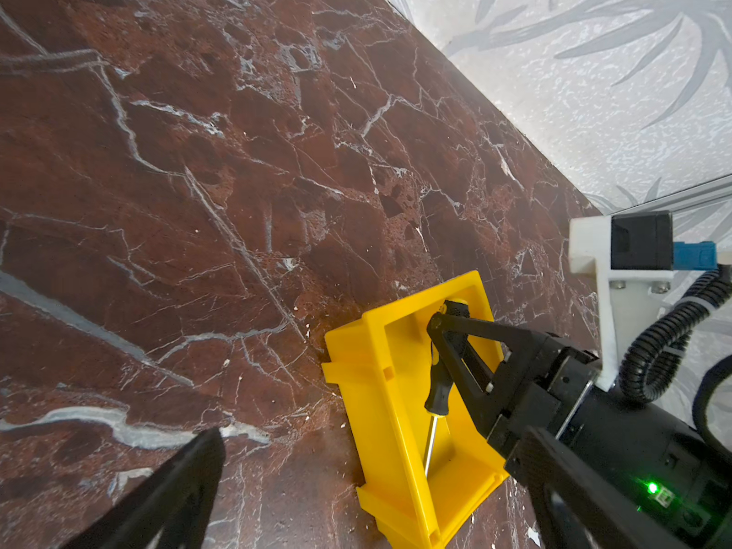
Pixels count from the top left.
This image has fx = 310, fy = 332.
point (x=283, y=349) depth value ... 224 millimetres
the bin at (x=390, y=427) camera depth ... 191 millimetres
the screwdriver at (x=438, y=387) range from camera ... 235 millimetres
